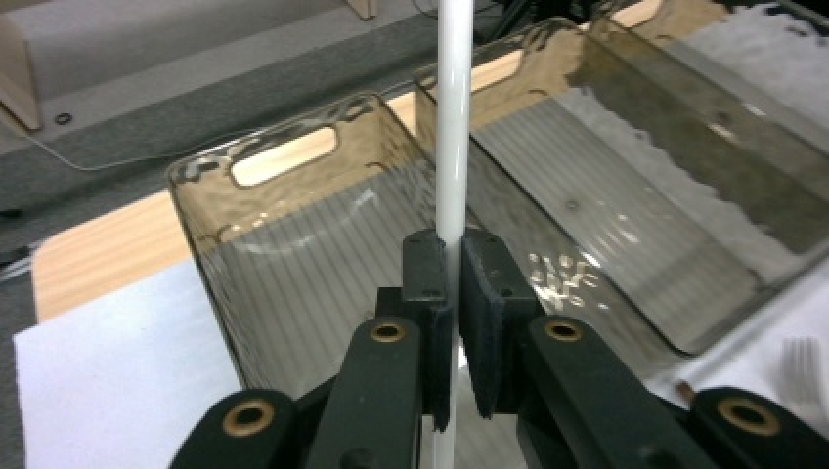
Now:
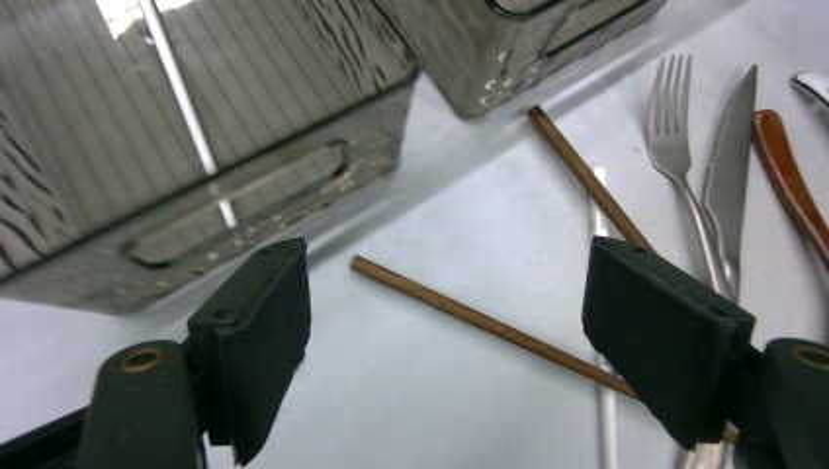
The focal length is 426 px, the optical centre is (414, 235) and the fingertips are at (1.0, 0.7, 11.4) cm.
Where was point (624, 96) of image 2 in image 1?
[753, 364]
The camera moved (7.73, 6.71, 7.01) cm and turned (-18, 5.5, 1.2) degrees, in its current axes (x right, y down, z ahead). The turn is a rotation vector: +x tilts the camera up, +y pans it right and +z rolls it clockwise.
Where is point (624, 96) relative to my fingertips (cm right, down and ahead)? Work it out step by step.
Same point in image 1: (753, 364)
Lens distortion: small
Without the rotation = (753, 364) rotated by (18, -5.5, -1.2) degrees = (681, 217)
Parallax in y = 217 − 96 = 121 px
Pixels from centre = 217 − 235 = -18 px
Depth = (focal length × move down − pixels from centre × move ahead) / parallax = (426 × 6.71 − (-18) × 7.01) / 121 = (2858.46 − (-126.18)) / 121 = 2984.64 / 121 = 24.7 cm
Right of the camera = (x − centre x) × depth / focal length = (624 − 414) × 24.7 / 426 = 12.2 cm
Down from the camera = (y − centre y) × depth / focal length = (96 − 235) × 24.7 / 426 = -8.1 cm
From the fingertips = (right, down, depth) − fingertips = (12.2, -8.1, 24.7) − (1.0, 0.7, 11.4) = (11.2, -8.8, 13.3) cm
Between the fingers? no
